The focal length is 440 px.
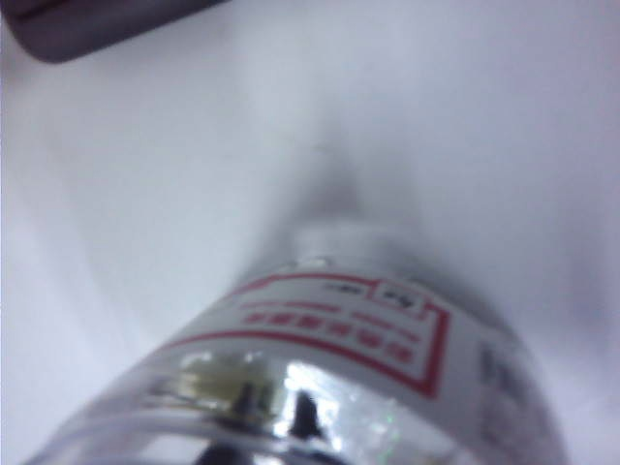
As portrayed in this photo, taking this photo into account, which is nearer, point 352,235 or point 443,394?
point 443,394

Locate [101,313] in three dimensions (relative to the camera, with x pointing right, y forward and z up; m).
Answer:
(-0.066, 0.134, -0.024)

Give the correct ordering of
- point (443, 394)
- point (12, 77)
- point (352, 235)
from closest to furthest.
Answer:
point (443, 394) → point (352, 235) → point (12, 77)

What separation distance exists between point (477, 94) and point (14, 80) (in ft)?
0.392

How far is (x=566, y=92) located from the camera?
0.249 feet

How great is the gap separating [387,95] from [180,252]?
6.6cm

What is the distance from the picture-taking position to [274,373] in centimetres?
7.8

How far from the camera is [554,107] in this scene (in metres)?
0.077

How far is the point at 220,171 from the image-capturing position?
0.105 m

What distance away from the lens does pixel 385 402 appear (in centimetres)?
7.3

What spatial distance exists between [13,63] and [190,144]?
5.8 cm

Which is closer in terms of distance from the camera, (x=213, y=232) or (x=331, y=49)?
(x=331, y=49)

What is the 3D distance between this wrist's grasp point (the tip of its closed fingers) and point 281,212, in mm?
43

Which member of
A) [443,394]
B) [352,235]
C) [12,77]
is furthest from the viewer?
[12,77]

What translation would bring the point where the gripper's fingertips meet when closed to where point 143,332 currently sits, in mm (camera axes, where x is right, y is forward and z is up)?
(-42, 35, 9)

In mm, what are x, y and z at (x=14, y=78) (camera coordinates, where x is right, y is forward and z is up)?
(-83, 120, 42)

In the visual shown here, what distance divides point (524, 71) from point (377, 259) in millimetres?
46

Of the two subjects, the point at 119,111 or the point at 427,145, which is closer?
the point at 427,145

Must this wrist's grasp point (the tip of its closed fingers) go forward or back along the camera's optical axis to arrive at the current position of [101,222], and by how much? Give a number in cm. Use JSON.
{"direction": "forward", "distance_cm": 2.8}

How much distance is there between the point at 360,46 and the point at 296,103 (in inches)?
0.68

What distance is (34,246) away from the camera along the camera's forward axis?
13.6 centimetres

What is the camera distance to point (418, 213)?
91mm

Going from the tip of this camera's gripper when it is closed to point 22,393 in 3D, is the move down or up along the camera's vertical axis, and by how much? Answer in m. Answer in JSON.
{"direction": "down", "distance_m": 0.021}

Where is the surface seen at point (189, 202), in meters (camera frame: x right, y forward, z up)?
(-0.032, 0.111, 0.008)

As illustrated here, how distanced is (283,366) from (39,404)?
0.429ft

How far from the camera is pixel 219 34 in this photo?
9.5 centimetres

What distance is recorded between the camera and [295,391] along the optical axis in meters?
0.077
